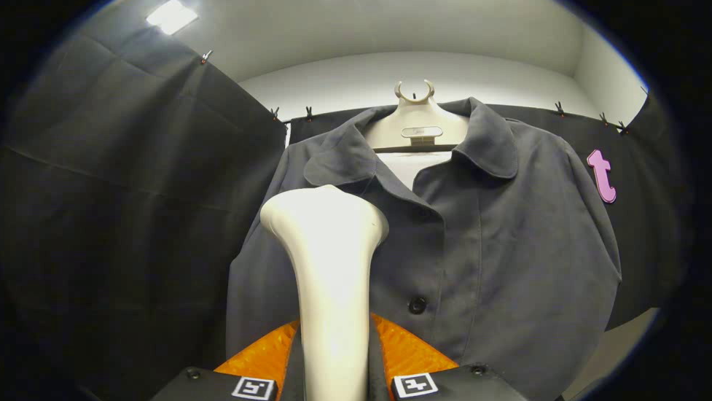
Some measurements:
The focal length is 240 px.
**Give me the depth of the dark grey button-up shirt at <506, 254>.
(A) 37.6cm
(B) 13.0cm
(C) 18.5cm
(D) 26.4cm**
(C) 18.5cm

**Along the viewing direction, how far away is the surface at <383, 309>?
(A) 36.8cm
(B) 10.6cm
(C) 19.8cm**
(C) 19.8cm

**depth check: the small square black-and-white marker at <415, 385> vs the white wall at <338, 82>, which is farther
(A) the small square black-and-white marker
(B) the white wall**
(B) the white wall

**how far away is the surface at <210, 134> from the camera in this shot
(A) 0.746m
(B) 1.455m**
(A) 0.746m

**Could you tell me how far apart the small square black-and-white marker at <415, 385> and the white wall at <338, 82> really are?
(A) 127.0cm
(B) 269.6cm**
(B) 269.6cm

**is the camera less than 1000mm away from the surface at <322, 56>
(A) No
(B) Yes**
(A) No

